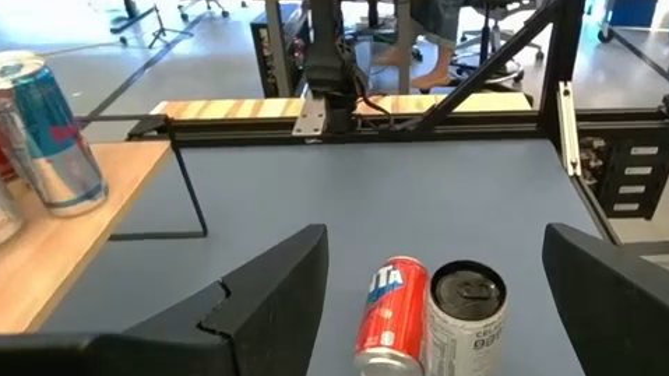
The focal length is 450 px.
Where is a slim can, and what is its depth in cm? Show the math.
Location: (468, 291)
Edge pixels: (427, 335), (501, 340)
Size in the image = sqrt((501 - 427)^2 + (340 - 335)^2) = 74 px
Actual size ≈ 5.1 cm
Depth = focal length * actual size / size in the image = 450 * 5.1 / 74 = 31.0 cm
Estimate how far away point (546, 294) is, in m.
0.495
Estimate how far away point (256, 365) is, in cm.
6.6
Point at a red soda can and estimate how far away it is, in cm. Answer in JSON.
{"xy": [391, 330], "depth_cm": 38.5}
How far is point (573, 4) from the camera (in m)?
0.662
